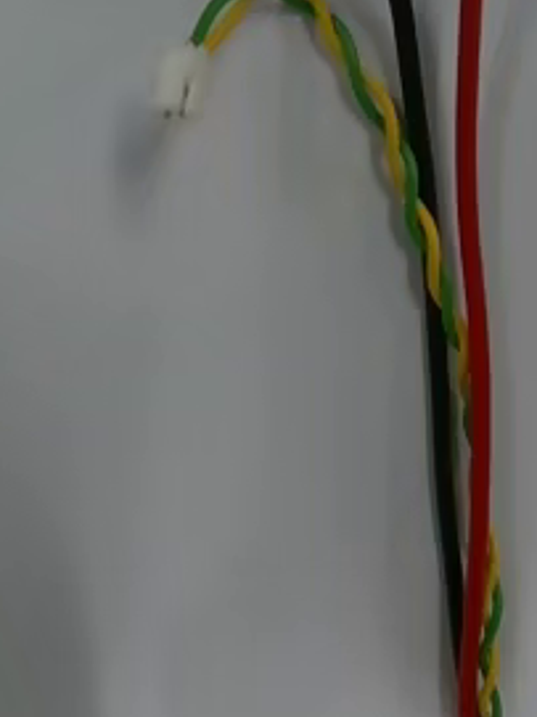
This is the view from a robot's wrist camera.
### I want to know how far the surface at (419, 210) is from the surface at (287, 649). Answer in m. Digits only.
0.050

### How much distance separates the camera from the surface at (300, 93)? Answer in m. Digits only.
0.097

### How far into the scene is the surface at (128, 181), counting from the camera? Answer in m. Digits only.
0.099

### Measure the straight-line distance from the surface at (509, 236) to the surface at (300, 93). Answer in m. Digits only.
0.025

### Depth reading at the surface at (183, 109)? Answer in m. Digits only.
0.097

### Tell me how far into the scene the surface at (533, 329) sits, measured from the camera. Answer in m. Digits only.
0.106

